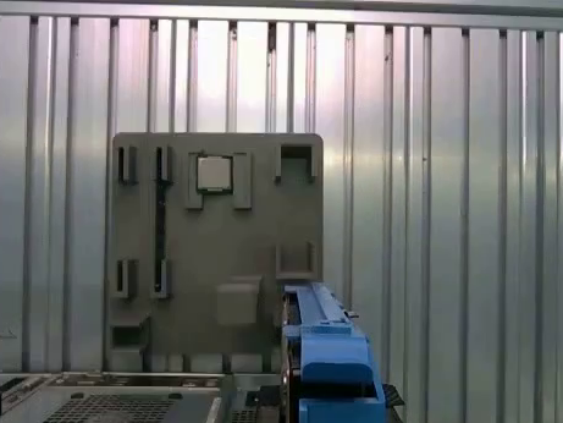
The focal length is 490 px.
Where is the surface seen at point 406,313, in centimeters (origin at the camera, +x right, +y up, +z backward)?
(12.7, -10.4, -48.8)

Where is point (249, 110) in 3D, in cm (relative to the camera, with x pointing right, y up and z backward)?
(-3.2, 10.2, -49.4)

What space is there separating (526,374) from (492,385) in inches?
1.48

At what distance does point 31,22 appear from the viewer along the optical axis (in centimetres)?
49.5

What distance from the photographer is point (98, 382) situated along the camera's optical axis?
1.493 ft

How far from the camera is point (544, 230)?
49.3 cm

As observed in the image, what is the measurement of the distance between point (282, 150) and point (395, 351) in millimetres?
232

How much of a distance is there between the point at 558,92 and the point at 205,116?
14.52 inches

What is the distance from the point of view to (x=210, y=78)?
49.5 cm

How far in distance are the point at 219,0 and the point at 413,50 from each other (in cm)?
20.5

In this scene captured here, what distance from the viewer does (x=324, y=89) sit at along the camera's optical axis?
496 millimetres

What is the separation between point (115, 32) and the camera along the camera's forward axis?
19.57 inches

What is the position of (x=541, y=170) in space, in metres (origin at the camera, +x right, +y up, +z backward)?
(0.271, 0.043, -0.498)

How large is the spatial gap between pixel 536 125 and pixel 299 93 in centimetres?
24.9

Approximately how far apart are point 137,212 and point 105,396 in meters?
0.172

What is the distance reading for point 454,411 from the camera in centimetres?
48.5

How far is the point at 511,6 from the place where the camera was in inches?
19.27

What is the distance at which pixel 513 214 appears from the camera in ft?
1.618
